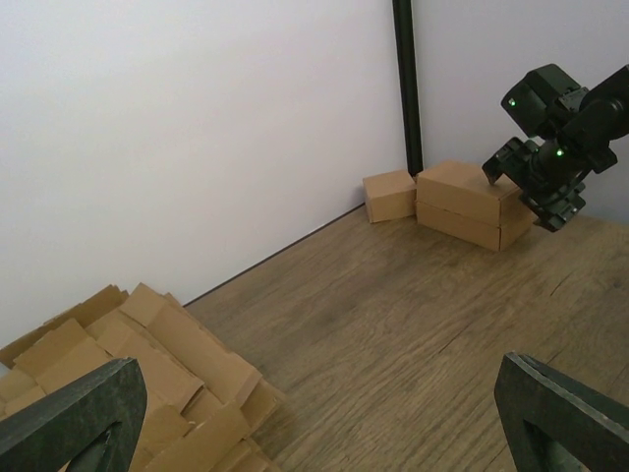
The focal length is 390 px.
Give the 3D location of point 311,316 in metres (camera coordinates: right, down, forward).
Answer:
(-0.012, 0.122, 0.613)

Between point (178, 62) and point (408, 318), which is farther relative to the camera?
point (178, 62)

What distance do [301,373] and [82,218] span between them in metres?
0.410

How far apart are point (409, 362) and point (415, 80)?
687 mm

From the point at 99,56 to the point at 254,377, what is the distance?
0.499m

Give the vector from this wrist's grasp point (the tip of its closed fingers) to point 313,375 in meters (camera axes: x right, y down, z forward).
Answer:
(-0.008, 0.145, 0.415)

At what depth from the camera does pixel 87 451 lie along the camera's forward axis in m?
0.080

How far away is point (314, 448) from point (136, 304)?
1.314 feet

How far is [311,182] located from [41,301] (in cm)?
53.1

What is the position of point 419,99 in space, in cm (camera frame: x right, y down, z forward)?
(24.6, -34.1, 93.8)

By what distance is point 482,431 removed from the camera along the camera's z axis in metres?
0.401

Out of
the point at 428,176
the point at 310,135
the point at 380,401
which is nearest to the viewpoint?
the point at 380,401

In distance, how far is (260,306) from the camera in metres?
0.663

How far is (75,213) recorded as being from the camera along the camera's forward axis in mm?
584

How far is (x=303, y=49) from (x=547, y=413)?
783 mm

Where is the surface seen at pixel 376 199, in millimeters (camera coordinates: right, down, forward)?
(120, -83, 793)

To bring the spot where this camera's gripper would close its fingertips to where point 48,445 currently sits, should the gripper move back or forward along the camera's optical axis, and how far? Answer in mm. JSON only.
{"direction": "back", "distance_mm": 32}

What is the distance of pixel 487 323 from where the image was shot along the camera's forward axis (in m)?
0.525

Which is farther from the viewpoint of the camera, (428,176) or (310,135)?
(310,135)

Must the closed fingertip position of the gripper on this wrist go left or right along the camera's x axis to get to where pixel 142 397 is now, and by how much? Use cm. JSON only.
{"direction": "left", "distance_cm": 4.4}

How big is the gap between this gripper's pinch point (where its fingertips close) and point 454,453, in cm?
37.1

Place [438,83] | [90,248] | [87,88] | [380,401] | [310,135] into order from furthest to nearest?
[438,83] > [310,135] > [90,248] > [87,88] > [380,401]

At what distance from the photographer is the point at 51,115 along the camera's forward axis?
0.533 meters

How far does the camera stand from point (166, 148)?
640 mm

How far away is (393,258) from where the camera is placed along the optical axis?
0.699m

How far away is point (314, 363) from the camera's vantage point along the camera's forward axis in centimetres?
52.9
